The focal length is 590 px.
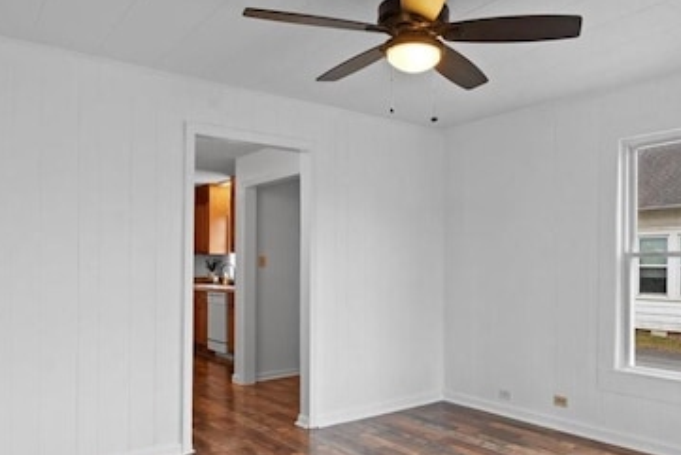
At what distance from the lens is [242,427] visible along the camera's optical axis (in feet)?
15.8

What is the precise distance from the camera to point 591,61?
12.2 ft

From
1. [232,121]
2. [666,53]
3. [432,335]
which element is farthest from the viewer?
[432,335]

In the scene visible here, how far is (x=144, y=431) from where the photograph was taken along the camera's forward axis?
4078 millimetres

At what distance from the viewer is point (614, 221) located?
13.7ft

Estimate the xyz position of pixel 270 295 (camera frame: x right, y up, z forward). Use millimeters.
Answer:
(-781, -807, 6982)

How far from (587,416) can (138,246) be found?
349 centimetres

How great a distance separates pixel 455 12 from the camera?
10.3 feet

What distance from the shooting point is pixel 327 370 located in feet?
16.2

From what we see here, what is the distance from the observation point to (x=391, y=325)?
535 cm

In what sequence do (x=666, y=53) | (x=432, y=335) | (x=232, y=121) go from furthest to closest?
(x=432, y=335)
(x=232, y=121)
(x=666, y=53)

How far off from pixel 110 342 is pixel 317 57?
228 cm

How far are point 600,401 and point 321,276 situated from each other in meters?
2.46

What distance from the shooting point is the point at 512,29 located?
2413 millimetres

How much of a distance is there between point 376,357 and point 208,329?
13.1 feet

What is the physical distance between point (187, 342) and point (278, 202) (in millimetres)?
3034

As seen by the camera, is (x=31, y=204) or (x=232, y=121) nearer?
(x=31, y=204)

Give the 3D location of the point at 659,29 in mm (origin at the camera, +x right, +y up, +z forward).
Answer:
(1806, 1122, 3191)

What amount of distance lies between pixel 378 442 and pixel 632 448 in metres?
1.86

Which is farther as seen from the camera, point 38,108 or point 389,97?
point 389,97

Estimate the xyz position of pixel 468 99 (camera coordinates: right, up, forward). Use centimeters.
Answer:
(104, 101, 466)

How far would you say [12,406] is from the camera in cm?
367

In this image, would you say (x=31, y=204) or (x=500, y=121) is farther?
(x=500, y=121)
